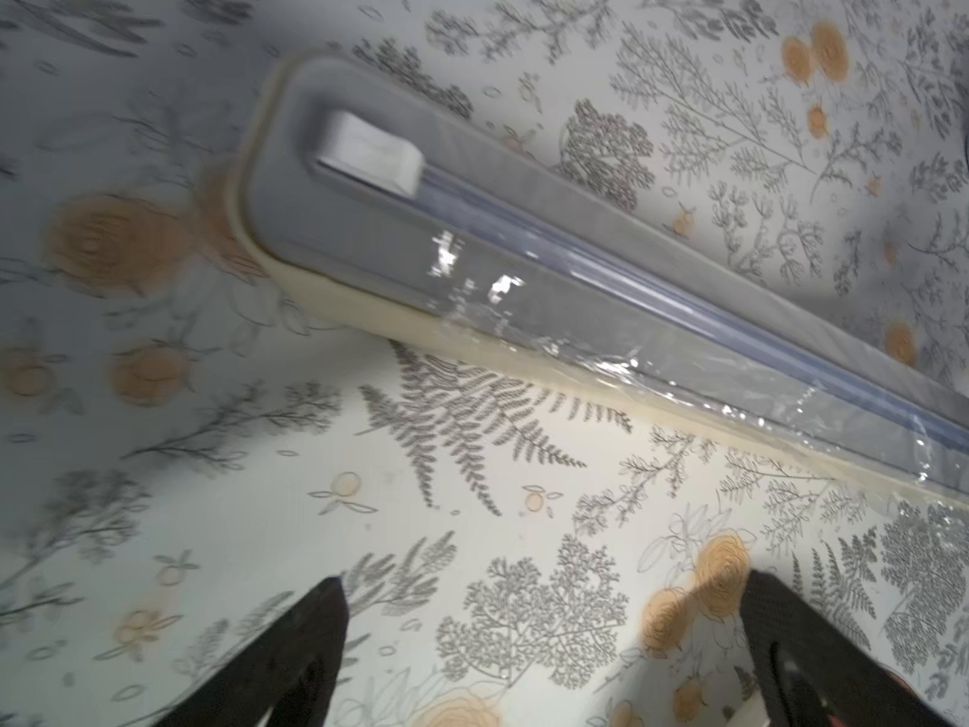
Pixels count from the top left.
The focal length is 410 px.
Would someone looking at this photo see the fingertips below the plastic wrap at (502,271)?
Yes.
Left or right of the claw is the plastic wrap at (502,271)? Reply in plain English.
Aligning the TCP with the plastic wrap requires a shift to the left.
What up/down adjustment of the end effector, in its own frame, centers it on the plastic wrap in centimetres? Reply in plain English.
To bring the jaws onto the plastic wrap vertically in the wrist view, the gripper should travel 6.0 cm up.
